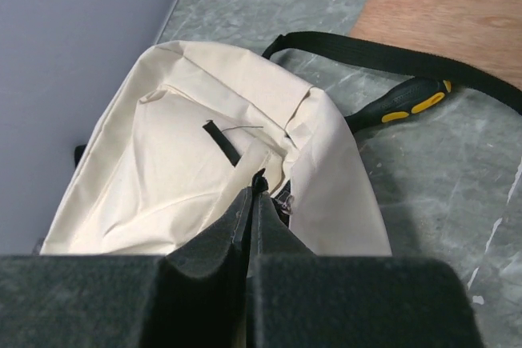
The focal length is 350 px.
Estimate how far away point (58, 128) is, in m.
0.538
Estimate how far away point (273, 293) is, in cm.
3.1
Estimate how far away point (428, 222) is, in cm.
28.4
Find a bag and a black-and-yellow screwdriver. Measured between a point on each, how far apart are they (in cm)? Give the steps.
Bag: pixel (178, 147), depth ≈ 35.0 cm
Black-and-yellow screwdriver: pixel (401, 102), depth ≈ 29.7 cm
Offset in the image plane ≈ 20.7 cm
Depth offset = 35.0 - 29.7 = 5.3 cm
Total distance = √(offset in the image plane² + depth offset²) = √(20.7² + 5.3²) = 21.4 cm
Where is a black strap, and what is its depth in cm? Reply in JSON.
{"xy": [483, 84], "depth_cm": 27.4}
